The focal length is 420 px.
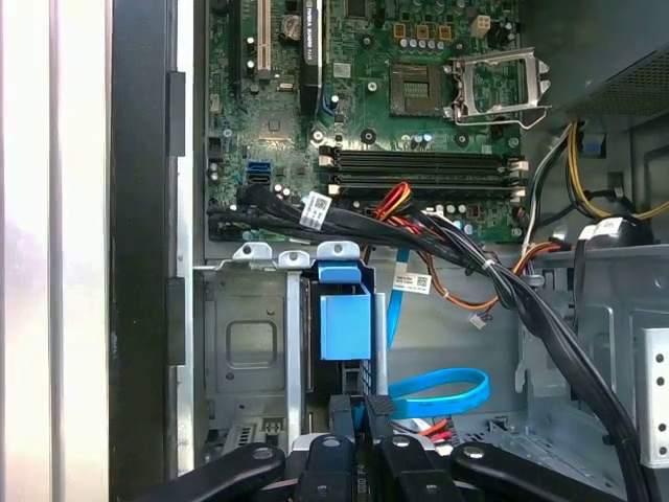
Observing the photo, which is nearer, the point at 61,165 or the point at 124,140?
the point at 124,140

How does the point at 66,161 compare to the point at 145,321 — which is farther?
the point at 66,161

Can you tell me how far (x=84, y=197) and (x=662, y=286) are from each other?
0.37 meters

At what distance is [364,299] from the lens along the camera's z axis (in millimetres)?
170

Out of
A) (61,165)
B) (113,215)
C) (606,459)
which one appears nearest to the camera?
(113,215)

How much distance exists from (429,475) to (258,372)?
0.24 meters

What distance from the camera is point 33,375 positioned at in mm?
299

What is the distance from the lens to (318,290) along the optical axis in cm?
17.1

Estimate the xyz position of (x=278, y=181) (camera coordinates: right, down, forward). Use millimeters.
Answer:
(-39, -54, 305)

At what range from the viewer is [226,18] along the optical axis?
304 millimetres

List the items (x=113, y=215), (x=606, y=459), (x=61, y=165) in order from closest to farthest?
(x=113, y=215) < (x=606, y=459) < (x=61, y=165)

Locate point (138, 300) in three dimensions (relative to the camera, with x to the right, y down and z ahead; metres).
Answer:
(-0.067, 0.016, 0.142)

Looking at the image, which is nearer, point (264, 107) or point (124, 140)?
point (124, 140)

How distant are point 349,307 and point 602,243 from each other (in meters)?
0.17

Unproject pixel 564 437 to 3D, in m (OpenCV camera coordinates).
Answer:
(0.162, 0.127, 0.286)

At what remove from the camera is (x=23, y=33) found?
0.999 ft

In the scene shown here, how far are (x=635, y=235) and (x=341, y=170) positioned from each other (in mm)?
188

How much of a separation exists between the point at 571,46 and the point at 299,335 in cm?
27.4

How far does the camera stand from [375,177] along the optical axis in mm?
305

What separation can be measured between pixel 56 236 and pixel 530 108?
363 millimetres

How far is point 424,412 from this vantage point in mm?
166

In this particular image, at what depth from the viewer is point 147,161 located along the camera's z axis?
144mm

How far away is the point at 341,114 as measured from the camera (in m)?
0.31
